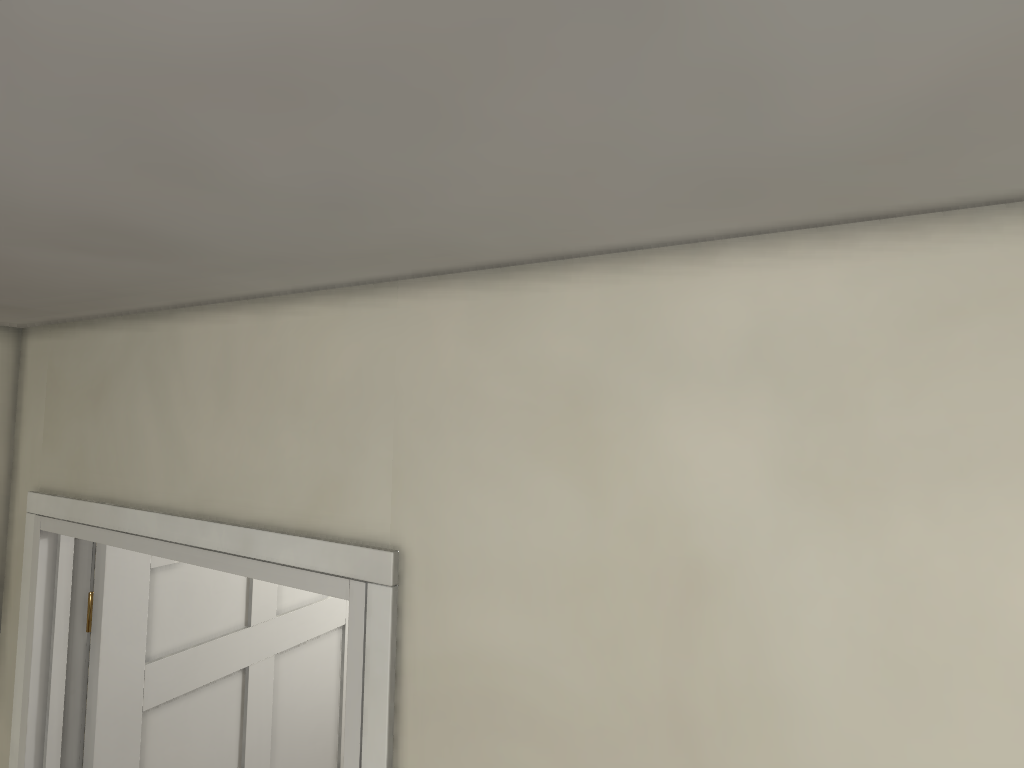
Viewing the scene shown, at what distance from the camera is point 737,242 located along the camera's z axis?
607mm

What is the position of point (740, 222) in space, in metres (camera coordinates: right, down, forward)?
(0.222, -0.157, 0.561)

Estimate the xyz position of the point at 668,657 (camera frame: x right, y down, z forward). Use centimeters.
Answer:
(16.6, 29.1, 61.4)

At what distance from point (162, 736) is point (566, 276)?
157.5 cm

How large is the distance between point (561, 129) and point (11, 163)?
17.17 inches

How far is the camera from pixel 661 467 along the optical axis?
63.0 centimetres

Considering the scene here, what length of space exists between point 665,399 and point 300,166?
1.387 feet

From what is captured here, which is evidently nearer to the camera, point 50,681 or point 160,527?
point 160,527

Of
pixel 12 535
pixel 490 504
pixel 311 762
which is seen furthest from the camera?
pixel 311 762

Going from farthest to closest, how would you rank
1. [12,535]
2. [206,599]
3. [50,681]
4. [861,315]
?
[206,599] → [12,535] → [50,681] → [861,315]

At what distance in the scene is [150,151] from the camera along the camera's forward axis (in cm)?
43.3

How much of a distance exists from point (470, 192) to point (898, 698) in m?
0.587

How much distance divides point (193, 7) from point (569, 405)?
20.05 inches

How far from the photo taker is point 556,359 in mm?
700

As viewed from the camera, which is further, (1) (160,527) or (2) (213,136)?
(1) (160,527)

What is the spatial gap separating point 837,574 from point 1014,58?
42.7cm

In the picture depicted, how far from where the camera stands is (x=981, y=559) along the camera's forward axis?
494mm

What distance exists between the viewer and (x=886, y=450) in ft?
1.745

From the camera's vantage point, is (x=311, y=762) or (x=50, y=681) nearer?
(x=50, y=681)

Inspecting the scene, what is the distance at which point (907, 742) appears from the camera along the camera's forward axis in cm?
51.1

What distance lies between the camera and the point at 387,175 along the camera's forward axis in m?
0.468

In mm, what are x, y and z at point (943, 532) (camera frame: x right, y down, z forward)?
(379, 130, 508)

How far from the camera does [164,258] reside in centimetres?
73.4
